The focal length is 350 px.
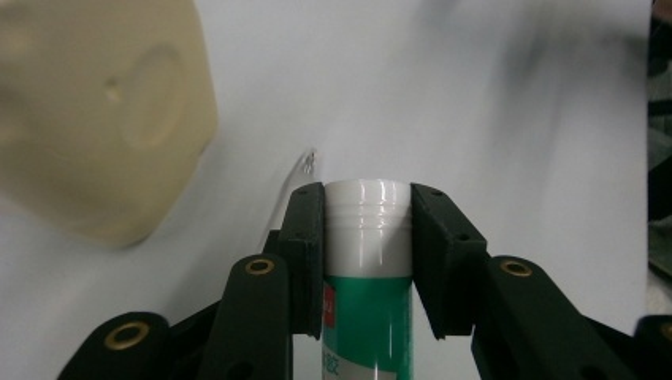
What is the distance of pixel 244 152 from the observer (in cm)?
17.6

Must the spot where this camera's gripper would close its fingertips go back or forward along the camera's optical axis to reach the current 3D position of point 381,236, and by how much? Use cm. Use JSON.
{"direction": "back", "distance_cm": 3.7}

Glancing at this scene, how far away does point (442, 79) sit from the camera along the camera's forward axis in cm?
22.1

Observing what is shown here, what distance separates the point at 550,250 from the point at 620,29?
0.718ft

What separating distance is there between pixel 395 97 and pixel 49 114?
0.172m

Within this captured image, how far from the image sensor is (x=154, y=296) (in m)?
0.142

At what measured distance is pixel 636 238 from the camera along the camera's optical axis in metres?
0.201

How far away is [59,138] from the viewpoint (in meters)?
0.077

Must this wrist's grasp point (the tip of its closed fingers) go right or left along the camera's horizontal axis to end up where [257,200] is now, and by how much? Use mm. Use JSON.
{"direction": "left", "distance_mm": 48}

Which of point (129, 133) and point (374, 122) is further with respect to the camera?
point (374, 122)

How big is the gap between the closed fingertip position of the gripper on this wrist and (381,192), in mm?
34

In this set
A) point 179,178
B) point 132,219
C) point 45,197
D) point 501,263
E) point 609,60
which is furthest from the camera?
point 609,60

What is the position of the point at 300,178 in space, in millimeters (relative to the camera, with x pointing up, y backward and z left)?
(6, -170, 18)

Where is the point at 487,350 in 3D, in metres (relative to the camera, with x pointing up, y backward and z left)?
(-0.028, -0.061, -0.027)

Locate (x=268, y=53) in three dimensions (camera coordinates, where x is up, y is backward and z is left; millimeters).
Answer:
(82, -204, 40)

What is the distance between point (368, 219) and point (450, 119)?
15.4 centimetres

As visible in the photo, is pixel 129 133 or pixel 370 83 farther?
pixel 370 83

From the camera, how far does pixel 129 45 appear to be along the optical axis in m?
0.085

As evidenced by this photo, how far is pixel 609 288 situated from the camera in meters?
0.184

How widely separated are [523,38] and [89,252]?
0.299 meters

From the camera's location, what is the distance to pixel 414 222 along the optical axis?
0.268ft

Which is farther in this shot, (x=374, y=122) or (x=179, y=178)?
(x=374, y=122)

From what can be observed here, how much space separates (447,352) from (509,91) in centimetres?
17.1

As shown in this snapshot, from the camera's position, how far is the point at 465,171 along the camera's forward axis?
0.644ft

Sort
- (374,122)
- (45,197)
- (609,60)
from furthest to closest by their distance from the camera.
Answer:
(609,60) > (374,122) > (45,197)

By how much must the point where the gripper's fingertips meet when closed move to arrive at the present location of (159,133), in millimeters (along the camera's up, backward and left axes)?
(26, -1, 69)

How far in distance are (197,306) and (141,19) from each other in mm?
109
